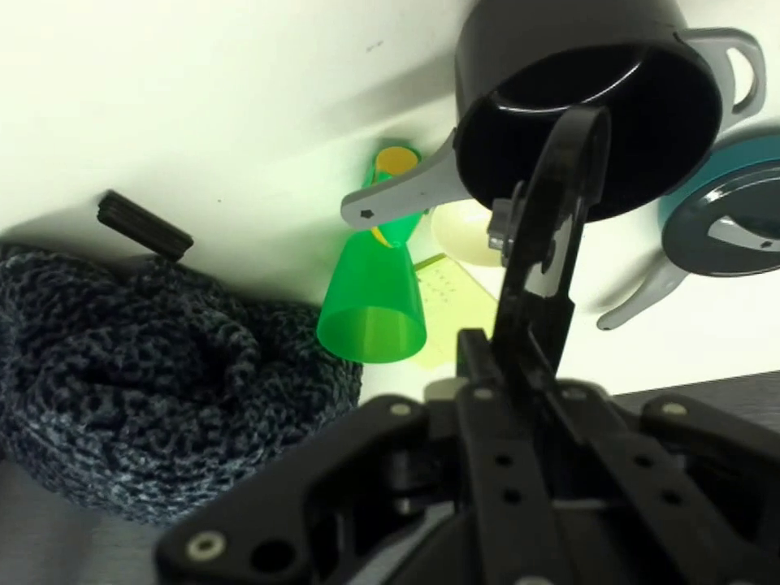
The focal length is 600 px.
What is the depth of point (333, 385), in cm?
44.4
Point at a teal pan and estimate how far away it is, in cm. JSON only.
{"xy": [760, 216], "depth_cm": 37.2}
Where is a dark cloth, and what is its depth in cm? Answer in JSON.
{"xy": [160, 390], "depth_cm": 40.8}
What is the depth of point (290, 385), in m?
0.44
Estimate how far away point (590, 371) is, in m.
0.61
